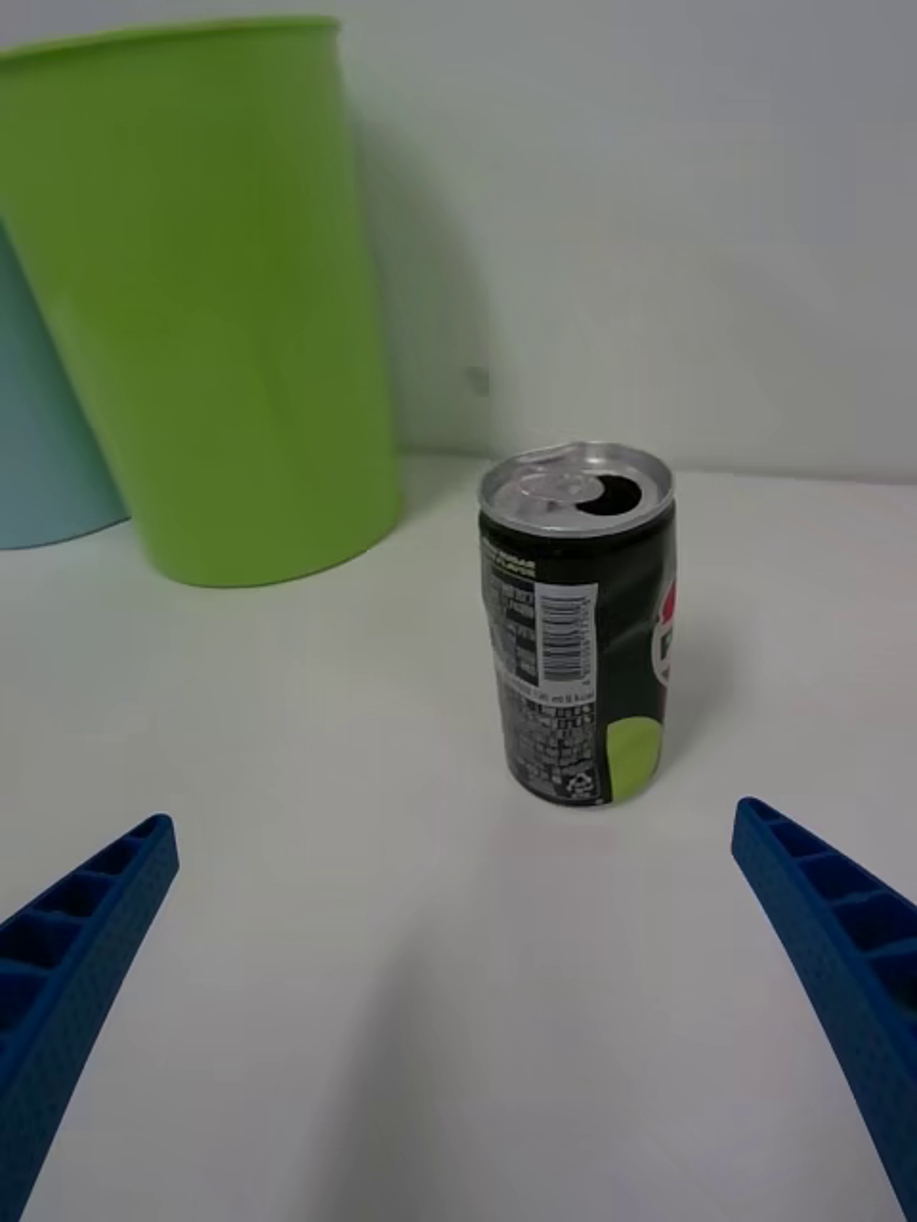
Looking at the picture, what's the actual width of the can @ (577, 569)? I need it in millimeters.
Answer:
51 mm
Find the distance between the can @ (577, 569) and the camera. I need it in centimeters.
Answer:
18.9 cm
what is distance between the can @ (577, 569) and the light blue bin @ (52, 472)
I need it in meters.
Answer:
0.360 m
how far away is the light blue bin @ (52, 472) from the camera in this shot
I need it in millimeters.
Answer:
428 mm
